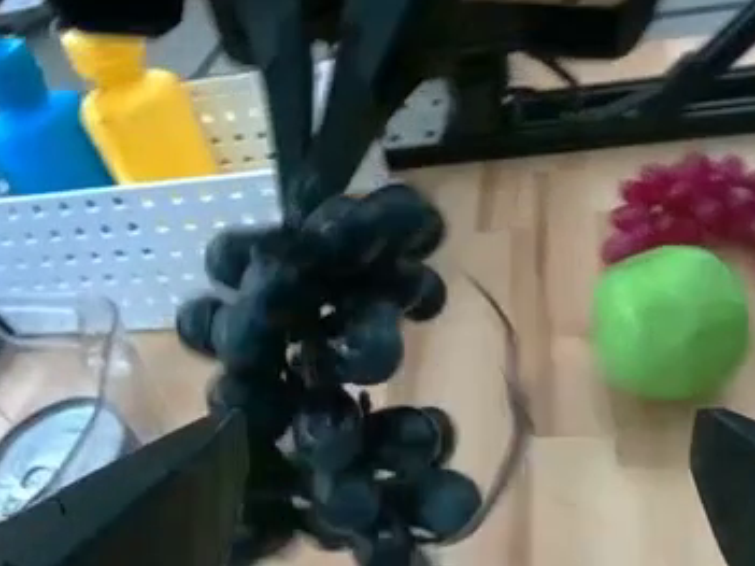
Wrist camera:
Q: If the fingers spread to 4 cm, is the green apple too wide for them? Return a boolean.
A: true
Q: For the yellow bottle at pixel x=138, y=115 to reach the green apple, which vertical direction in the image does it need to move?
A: down
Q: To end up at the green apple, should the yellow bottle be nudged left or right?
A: right
